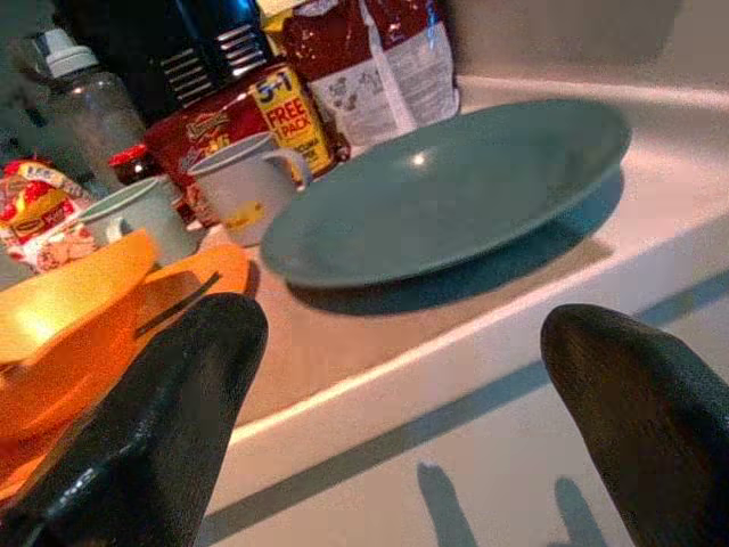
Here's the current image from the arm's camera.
> Between the spot at (352, 388) and the spot at (160, 303), which is further from where the shot was taken? Format: JSON
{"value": "spot at (160, 303)"}
> Please report the distance between the lens and the spot at (650, 277). (Unit: metres) Round it. Format: JSON
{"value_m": 0.22}
> What is the depth value of the spot at (219, 108)? (Unit: metres) Round it. Format: JSON
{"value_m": 0.49}
> Estimate depth: the spot at (491, 275). (Unit: metres) Round it. Format: JSON
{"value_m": 0.24}
